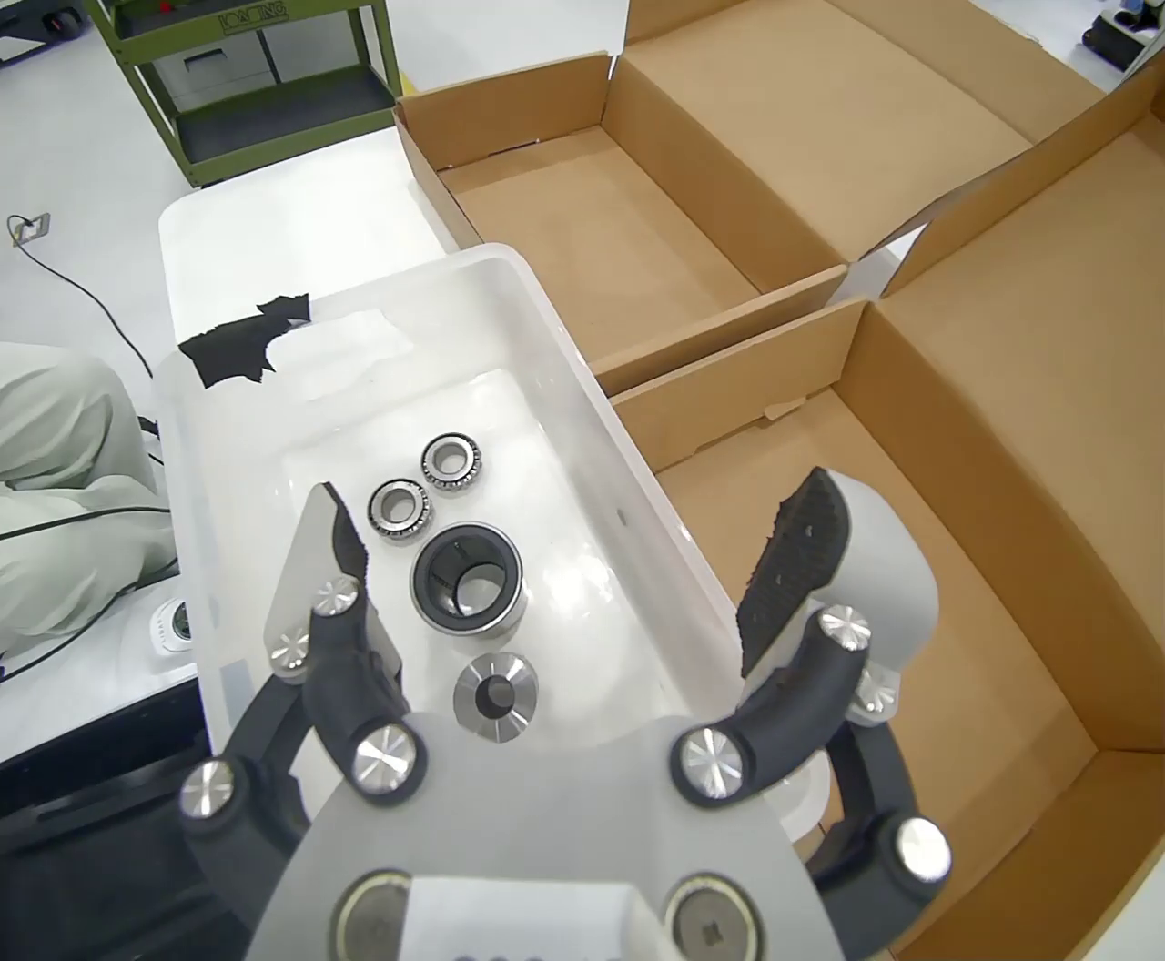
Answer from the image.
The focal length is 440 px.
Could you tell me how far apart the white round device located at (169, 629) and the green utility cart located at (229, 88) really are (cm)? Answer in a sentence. The white round device located at (169, 629) and the green utility cart located at (229, 88) are 161.5 cm apart.
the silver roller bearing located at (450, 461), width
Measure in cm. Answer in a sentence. The silver roller bearing located at (450, 461) is roughly 3.7 cm across.
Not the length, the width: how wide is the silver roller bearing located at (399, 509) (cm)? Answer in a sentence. For the silver roller bearing located at (399, 509), the width is 3.6 cm.
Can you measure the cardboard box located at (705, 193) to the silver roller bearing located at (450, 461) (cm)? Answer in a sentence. The direct distance between the cardboard box located at (705, 193) and the silver roller bearing located at (450, 461) works out to 30.7 cm.
